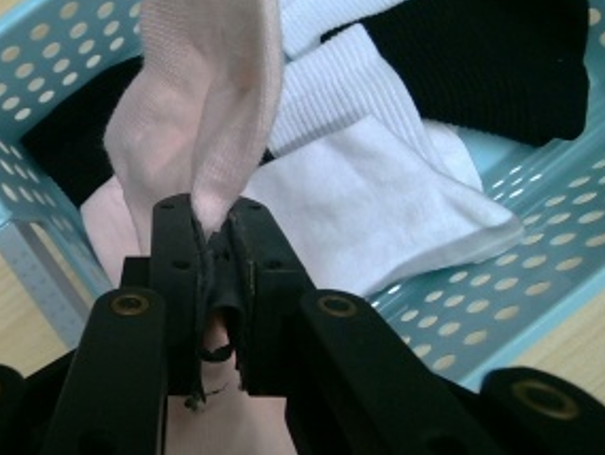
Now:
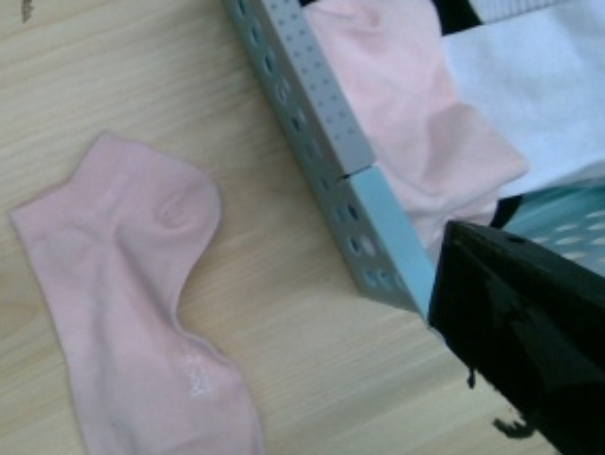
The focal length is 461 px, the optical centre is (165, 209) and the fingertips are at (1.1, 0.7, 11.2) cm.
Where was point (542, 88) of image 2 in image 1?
[336, 210]
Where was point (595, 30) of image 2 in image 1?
[366, 153]
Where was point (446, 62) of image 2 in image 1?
[253, 198]
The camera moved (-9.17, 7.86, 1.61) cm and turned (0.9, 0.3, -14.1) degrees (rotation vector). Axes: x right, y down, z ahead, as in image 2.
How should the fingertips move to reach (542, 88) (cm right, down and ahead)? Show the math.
Same point in image 1: (336, 210)
Lens distortion: small
With the camera's turn undone = (336, 210) rotated by (-0.9, -0.3, 14.1) degrees = (327, 258)
Shift in x = 327 - 542 = -215 px
Pixels from centre = 327 - 165 = 162 px
Depth = (focal length * move right - pixels from centre * move ahead) / shift = (461 * (-9.17) - 162 * 1.61) / (-215) = (-4227.37 - 260.82) / (-215) = -4488.19 / (-215) = 20.9 cm
Right of the camera ≈ 17.3 cm
Down from the camera ≈ -5.6 cm
Offset = (right, down, depth) - fingertips = (17.3, -5.6, 20.9) - (1.1, 0.7, 11.2) = (16.2, -6.3, 9.7) cm
Between the fingers? no
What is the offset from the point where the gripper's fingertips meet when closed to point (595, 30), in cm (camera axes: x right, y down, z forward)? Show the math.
Same point in image 1: (366, 153)
Lens distortion: small
With the camera's turn undone = (366, 153) rotated by (-0.9, -0.3, 14.1) degrees = (370, 211)
Shift in x = 370 - 595 = -225 px
Pixels from centre = 370 - 165 = 205 px
Depth = (focal length * move right - pixels from centre * move ahead) / shift = (461 * (-9.17) - 205 * 1.61) / (-225) = (-4227.37 - 330.05) / (-225) = -4557.42 / (-225) = 20.3 cm
Right of the camera ≈ 19.1 cm
Down from the camera ≈ -7.9 cm
Offset = (right, down, depth) - fingertips = (19.1, -7.9, 20.3) - (1.1, 0.7, 11.2) = (18.0, -8.6, 9.1) cm
Between the fingers? no
